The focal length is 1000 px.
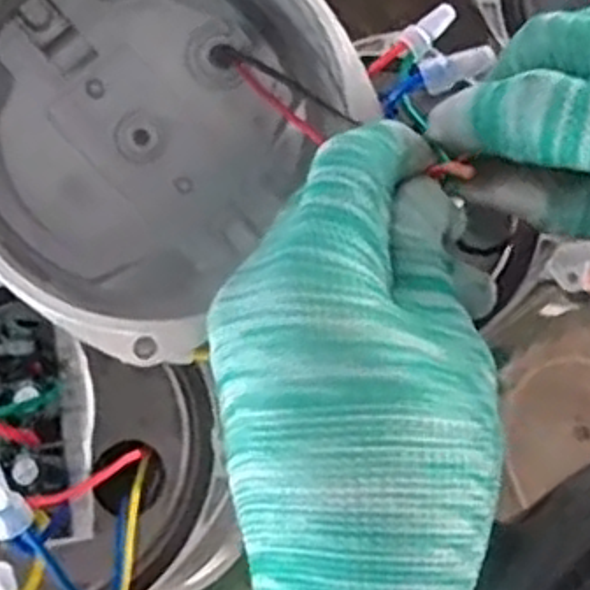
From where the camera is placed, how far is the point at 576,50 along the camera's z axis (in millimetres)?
276

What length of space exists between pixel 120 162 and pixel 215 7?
0.223 feet

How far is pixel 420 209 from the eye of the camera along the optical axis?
30.5cm

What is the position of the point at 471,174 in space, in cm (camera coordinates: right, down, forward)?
(5.5, -3.8, 30.9)

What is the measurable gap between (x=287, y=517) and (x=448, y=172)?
0.391 feet

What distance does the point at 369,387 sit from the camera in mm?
251

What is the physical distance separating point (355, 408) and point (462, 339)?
4.3 cm

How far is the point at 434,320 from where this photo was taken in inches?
10.82

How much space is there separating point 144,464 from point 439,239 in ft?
0.48

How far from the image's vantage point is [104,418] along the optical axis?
0.38 meters

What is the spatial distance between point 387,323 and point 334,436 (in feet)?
0.10

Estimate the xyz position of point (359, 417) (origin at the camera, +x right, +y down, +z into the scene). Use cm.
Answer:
(1.6, 3.0, 25.0)

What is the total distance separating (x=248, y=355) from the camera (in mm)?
263

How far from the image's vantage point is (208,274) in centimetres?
38.8

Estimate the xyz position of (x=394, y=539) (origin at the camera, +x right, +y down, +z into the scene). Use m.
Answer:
(0.025, 0.059, 0.248)

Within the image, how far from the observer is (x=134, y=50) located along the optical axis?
373 millimetres

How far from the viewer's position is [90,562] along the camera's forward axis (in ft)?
1.22
